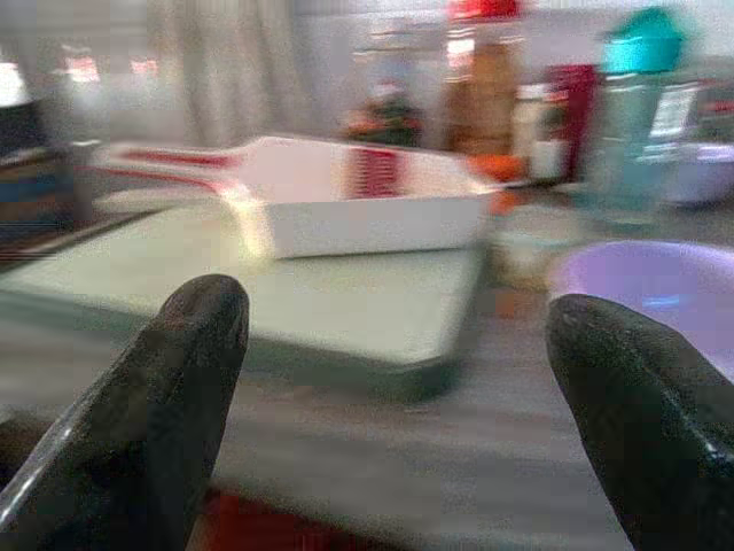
distance camera to the spot at column 243, row 325: 99 mm.
measured depth of the spot at column 207, row 115: 896 mm.
the spot at column 306, row 495 vs the spot at column 7, row 348 nearer camera: The spot at column 306, row 495.
real distance the spot at column 57, row 255 to the spot at column 243, row 325: 401 mm.
spatial distance the spot at column 7, row 348 to the spot at column 235, row 44: 684 mm.
depth at the spot at column 247, row 264: 373 mm.
distance the spot at column 207, row 115 to the spot at column 247, row 264: 643 mm.
